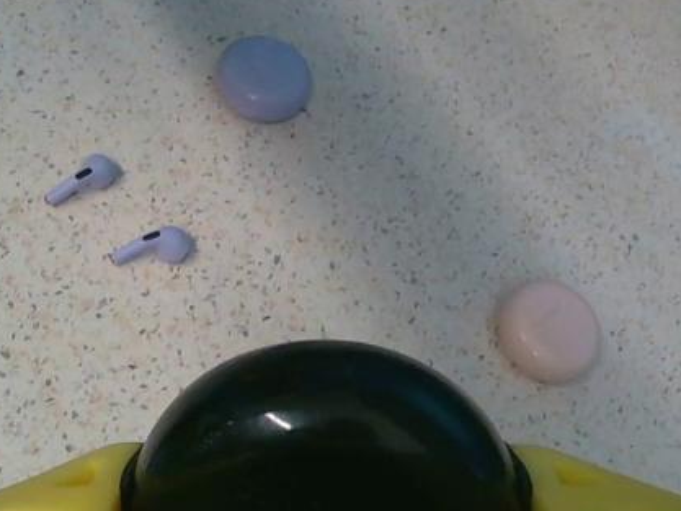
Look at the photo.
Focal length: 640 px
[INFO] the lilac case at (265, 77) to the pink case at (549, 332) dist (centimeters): 18.4
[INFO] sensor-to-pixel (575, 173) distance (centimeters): 37.4
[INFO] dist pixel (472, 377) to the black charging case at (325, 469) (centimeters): 24.0
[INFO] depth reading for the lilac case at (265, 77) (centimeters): 31.9
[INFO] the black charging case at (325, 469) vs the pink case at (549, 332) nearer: black charging case
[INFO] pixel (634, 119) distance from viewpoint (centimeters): 41.1
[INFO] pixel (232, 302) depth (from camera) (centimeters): 28.0
